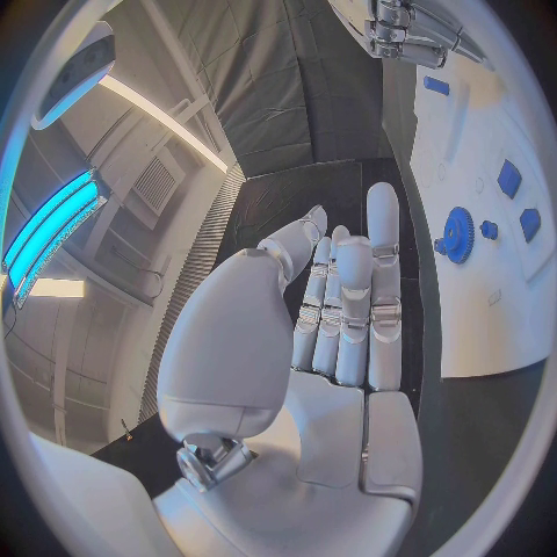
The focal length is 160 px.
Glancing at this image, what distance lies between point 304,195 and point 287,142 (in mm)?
453

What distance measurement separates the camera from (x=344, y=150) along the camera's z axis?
3.377ft

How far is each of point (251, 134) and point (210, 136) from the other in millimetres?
1941

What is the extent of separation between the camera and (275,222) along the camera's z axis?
1084 mm

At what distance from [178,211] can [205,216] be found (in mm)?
548

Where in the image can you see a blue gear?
(458,236)

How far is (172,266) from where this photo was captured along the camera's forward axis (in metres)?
1.402

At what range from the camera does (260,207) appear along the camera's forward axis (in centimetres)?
122.9

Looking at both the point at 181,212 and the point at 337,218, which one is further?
the point at 181,212

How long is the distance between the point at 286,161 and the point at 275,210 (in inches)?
18.70

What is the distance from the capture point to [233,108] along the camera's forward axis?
3.280 ft

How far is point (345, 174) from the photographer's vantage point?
1.018m

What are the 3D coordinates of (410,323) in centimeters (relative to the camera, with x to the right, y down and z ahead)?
(56.4, 15.5, 54.7)

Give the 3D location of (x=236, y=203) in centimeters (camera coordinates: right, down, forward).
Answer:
(-44.0, -58.4, 141.4)

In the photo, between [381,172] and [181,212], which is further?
[181,212]

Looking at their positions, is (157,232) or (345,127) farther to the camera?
(157,232)

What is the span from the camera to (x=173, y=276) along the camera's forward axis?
1327mm

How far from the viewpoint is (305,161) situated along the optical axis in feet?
4.015
